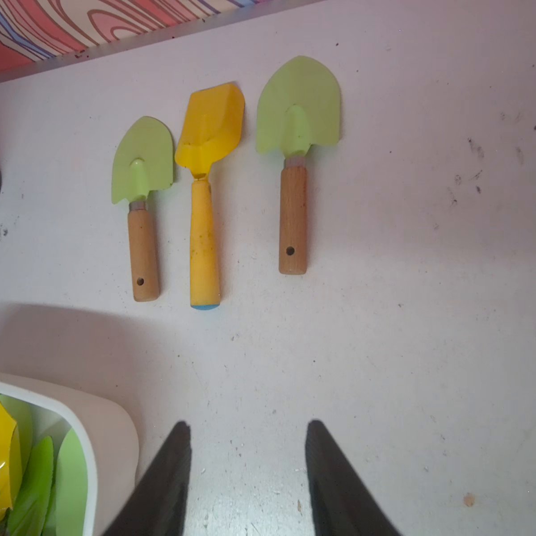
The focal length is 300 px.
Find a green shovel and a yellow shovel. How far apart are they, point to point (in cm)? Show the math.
Green shovel: pixel (301, 95), depth ≈ 26.0 cm
Yellow shovel: pixel (211, 132), depth ≈ 26.4 cm
Offset in the image plane ≈ 8.3 cm
Depth offset = 26.4 - 26.0 = 0.4 cm
Distance = sqrt(offset in the image plane^2 + depth offset^2) = sqrt(8.3^2 + 0.4^2) = 8.3 cm
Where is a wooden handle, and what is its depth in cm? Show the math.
Location: (140, 222)
Edges: (139, 208), (147, 301)
Size in the image = sqrt((147 - 139)^2 + (301 - 208)^2) = 93 px
Physical size ≈ 8.1 cm
Distance = focal length * physical size / size in the image = 300 * 8.1 / 93 = 26.1 cm
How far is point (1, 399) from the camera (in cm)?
28.8
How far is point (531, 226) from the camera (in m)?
0.204
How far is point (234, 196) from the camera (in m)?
0.279
